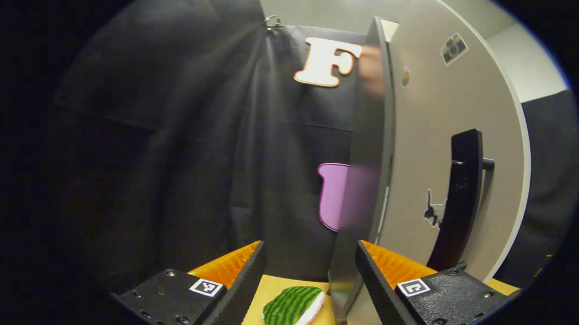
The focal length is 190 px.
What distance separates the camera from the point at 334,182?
2.073 ft

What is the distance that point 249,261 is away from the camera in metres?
0.104

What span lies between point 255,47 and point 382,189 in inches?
29.85

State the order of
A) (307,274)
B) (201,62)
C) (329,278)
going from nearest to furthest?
1. (201,62)
2. (329,278)
3. (307,274)

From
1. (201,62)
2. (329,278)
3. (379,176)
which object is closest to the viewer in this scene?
(379,176)

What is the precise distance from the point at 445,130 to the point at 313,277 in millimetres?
806

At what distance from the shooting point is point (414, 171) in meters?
0.219

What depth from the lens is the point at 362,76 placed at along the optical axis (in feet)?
1.703

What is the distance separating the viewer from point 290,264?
2.165 ft

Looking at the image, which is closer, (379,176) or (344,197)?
(379,176)

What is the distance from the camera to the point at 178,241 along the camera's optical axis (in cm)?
40.1

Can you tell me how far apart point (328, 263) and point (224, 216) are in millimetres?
474

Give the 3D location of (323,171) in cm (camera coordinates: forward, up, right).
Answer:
(64.3, -3.5, 12.2)

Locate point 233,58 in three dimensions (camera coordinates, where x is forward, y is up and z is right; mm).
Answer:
(513, 407, -206)

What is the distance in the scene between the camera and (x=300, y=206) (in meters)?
0.655

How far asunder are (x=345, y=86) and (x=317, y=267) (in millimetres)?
867

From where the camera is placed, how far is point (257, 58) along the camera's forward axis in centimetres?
65.1

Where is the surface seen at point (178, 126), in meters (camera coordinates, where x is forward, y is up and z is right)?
(0.388, 0.102, -0.281)

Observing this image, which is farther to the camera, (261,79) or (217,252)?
(261,79)

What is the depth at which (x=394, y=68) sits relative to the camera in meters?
0.298

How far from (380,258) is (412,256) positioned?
143 millimetres

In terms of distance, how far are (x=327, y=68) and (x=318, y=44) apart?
18.2cm

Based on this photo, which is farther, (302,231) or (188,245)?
(302,231)
